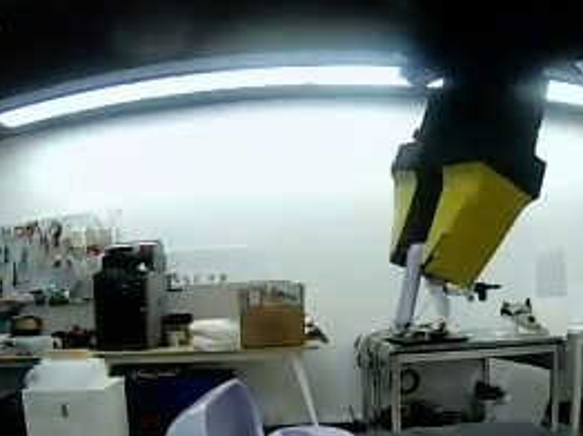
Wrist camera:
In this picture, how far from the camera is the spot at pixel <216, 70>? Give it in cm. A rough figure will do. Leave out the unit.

295

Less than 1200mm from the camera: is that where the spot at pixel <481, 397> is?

nope

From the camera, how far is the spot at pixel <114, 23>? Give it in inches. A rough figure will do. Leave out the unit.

123

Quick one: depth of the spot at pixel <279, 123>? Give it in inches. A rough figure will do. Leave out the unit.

133

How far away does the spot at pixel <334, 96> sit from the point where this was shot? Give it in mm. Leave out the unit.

3412

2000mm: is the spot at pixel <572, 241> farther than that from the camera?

yep

